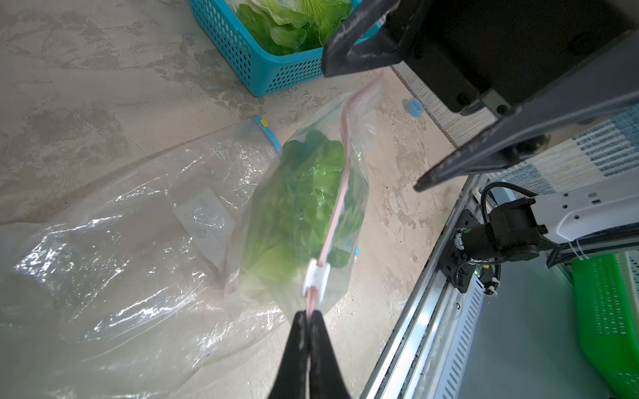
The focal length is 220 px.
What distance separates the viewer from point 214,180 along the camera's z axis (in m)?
0.304

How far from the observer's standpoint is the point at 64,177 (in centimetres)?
23.6

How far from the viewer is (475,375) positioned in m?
0.372

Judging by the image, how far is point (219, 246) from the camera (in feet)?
0.905

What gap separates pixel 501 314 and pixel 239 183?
22.39 inches

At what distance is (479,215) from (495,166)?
56.2cm

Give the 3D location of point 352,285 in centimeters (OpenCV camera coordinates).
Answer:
(6.7, 13.1, 33.9)

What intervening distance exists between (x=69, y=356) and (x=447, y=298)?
0.509 metres

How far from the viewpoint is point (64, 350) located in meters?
0.193

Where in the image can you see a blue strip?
(267, 132)

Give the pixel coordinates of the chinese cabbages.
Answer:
(300, 206)

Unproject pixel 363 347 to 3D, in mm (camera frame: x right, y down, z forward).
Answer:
(77, 201, 311)

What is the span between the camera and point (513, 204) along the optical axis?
39.0 centimetres

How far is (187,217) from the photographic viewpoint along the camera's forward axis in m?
0.273

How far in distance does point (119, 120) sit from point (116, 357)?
0.811 feet

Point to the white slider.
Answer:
[317,281]

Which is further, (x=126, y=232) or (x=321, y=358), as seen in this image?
(x=126, y=232)

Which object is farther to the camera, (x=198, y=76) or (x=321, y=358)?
(x=198, y=76)

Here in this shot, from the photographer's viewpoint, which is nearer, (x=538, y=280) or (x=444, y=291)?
(x=444, y=291)

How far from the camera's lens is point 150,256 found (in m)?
0.243
